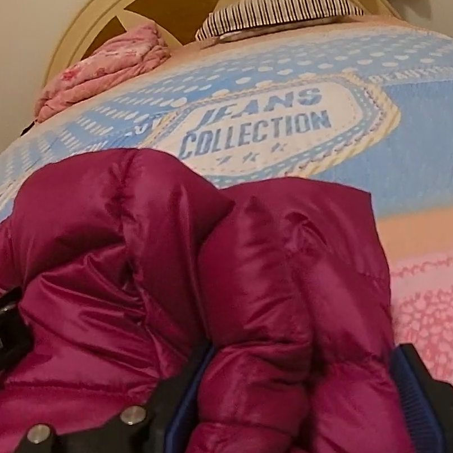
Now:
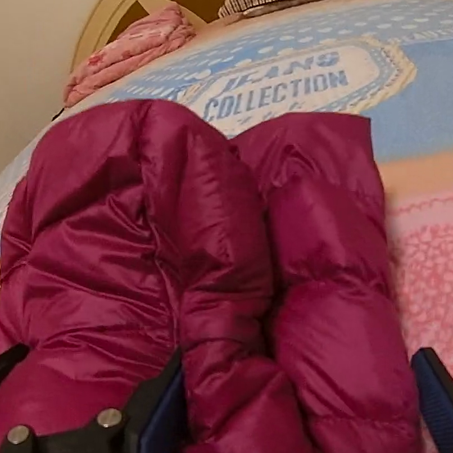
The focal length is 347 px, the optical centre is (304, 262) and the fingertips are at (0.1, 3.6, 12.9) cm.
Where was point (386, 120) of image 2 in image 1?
[373, 170]
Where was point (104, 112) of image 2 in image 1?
[86, 161]
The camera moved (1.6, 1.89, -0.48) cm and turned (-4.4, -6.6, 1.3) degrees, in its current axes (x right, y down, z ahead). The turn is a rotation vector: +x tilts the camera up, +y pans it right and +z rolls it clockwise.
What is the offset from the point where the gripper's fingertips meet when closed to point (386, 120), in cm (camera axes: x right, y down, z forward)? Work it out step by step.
Same point in image 1: (373, 170)
Lens distortion: too large to triangulate
Depth by eye ≈ 24.2 cm
Right of the camera ≈ 6.2 cm
Down from the camera ≈ -10.8 cm
From the fingertips = (right, down, depth) − fingertips = (6.2, -10.8, 24.2) − (0.1, 3.6, 12.9) = (6.1, -14.4, 11.3) cm
Between the fingers? no
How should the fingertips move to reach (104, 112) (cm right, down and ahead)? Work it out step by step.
Same point in image 1: (86, 161)
Lens distortion: too large to triangulate
Depth by eye ≈ 11.7 cm
Right of the camera ≈ -8.4 cm
Down from the camera ≈ -6.3 cm
From the fingertips = (right, down, depth) − fingertips = (-8.4, -6.3, 11.7) − (0.1, 3.6, 12.9) = (-8.5, -9.9, -1.2) cm
Between the fingers? no
